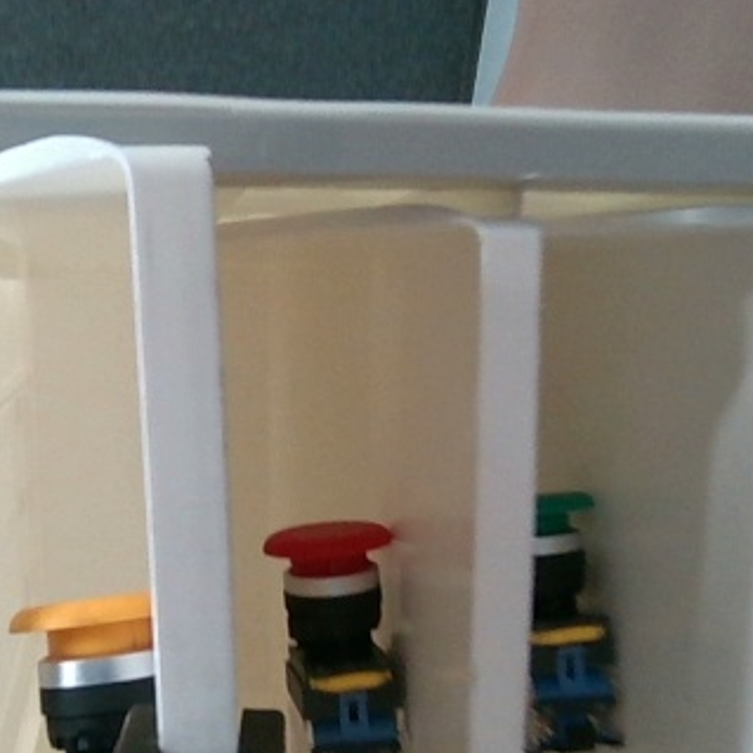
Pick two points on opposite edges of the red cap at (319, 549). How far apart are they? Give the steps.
Actual size ≈ 3.2 cm
Edges: (265, 549), (376, 549)
Size in pixels = 376 - 265 = 111 px
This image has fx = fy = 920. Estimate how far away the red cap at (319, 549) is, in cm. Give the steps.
Distance = focal length * actual size / size in pixels = 920 * 3.2 / 111 = 26.5 cm
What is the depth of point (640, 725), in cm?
25.8
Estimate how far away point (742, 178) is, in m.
0.173
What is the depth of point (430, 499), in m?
0.219
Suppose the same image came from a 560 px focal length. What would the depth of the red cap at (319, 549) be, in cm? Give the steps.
Distance = focal length * actual size / size in pixels = 560 * 3.2 / 111 = 16.1 cm
